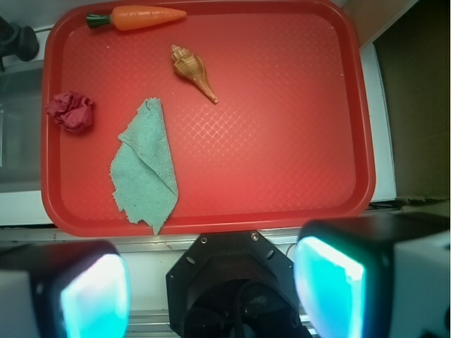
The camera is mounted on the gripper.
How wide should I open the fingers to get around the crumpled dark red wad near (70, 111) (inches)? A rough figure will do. It measures about 2 in.
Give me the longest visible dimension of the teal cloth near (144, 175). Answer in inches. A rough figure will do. Probably 5 in.
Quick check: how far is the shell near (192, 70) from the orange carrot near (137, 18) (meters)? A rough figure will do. Somewhere around 0.10 m.
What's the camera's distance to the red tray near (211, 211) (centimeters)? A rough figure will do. About 28 cm.
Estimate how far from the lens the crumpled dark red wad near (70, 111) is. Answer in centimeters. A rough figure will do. The depth is 26 cm.
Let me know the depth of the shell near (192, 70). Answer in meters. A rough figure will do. I'd estimate 0.27 m.
